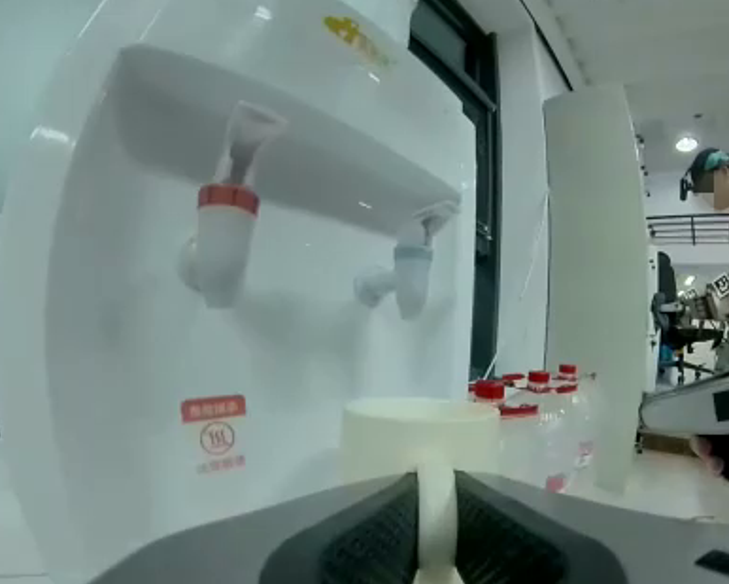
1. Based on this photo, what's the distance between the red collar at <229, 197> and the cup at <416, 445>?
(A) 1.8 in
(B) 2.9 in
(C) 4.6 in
C
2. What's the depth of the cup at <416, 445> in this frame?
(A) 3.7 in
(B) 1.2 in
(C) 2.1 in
A
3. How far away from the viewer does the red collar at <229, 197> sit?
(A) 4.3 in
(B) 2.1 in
A
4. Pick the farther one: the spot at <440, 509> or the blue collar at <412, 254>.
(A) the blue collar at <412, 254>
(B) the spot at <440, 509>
A
